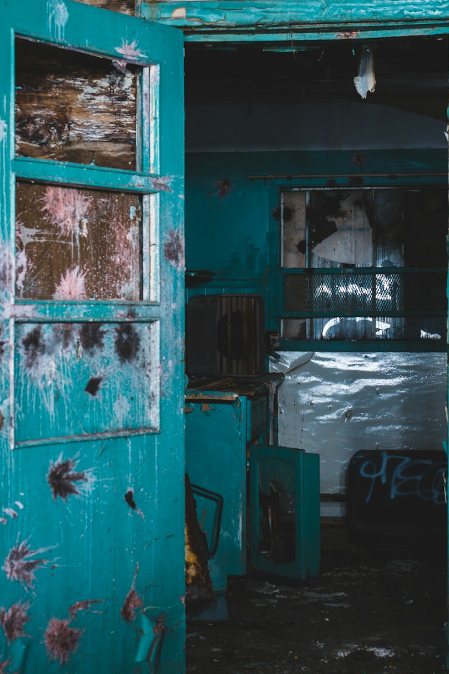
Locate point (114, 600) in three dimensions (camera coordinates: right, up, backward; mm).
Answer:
(-316, -760, -2348)

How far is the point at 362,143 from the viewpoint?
585cm

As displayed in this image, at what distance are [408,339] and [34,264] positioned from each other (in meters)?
3.97

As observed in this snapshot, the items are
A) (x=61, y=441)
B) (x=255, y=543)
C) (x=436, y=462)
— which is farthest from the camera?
(x=436, y=462)

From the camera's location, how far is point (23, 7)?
218 cm

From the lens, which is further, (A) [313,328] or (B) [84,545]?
(A) [313,328]

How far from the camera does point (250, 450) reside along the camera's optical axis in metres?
4.26

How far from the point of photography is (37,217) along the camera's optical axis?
2.28m

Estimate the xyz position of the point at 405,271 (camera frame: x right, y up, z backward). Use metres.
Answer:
(1.26, 0.46, -5.81)

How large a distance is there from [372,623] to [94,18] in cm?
270

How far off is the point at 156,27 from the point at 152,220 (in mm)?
581

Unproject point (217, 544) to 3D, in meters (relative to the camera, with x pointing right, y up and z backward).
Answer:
(-0.04, -1.03, -4.05)

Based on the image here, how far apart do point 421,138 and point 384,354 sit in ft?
5.01

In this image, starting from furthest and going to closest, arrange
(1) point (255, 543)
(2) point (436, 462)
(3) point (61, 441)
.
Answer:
(2) point (436, 462) > (1) point (255, 543) > (3) point (61, 441)

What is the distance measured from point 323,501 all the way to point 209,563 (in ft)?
6.03

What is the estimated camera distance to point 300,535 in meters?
4.21

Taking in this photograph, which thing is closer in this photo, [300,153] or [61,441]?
[61,441]

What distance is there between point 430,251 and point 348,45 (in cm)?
323

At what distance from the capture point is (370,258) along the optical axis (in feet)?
19.3

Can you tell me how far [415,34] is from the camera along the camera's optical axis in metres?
2.64

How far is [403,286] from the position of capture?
5.84 meters

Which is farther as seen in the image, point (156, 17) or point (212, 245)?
point (212, 245)

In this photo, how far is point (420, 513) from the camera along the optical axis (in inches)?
201
